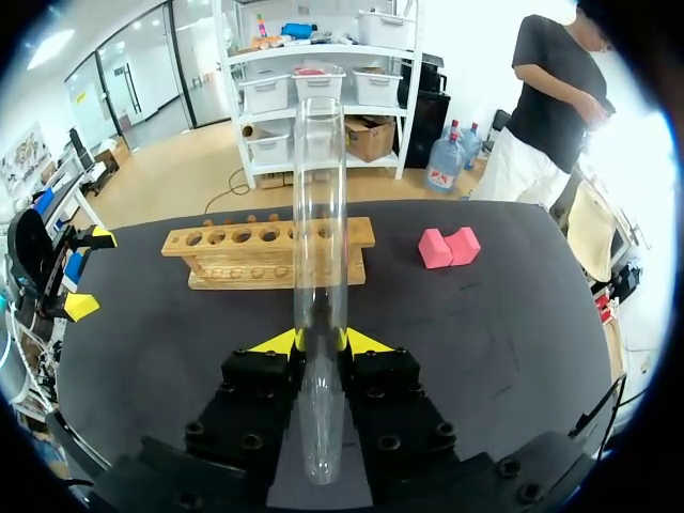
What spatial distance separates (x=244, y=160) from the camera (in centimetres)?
144.0

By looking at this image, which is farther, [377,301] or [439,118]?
[439,118]

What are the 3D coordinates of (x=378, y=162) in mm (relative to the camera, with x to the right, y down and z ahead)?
(373, -632, 1554)

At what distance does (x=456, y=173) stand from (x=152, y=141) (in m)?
4.253

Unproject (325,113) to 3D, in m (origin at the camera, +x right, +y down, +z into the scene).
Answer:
(-0.001, -0.070, 0.103)

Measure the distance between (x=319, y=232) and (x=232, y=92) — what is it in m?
1.419

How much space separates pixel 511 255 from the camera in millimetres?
309

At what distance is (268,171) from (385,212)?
4.492ft

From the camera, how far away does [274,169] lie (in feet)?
4.981

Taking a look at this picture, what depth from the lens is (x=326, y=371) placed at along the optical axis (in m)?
0.088

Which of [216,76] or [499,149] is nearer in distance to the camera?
[499,149]

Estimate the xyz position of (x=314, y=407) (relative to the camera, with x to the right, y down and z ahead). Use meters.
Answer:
(-0.006, 0.070, 0.082)

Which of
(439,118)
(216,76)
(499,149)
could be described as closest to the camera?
(499,149)

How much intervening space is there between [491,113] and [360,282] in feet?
8.049

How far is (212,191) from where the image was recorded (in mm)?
1645

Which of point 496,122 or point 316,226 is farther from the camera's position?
point 496,122

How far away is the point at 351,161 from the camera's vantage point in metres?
1.534

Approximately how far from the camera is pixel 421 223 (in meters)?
0.349

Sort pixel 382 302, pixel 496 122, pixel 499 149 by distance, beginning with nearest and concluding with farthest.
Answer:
pixel 382 302
pixel 499 149
pixel 496 122

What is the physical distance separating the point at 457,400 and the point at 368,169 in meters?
1.780

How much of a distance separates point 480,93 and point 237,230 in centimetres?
238.2

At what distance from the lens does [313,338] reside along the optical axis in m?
0.091

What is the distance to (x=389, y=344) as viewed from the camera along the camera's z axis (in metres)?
0.235
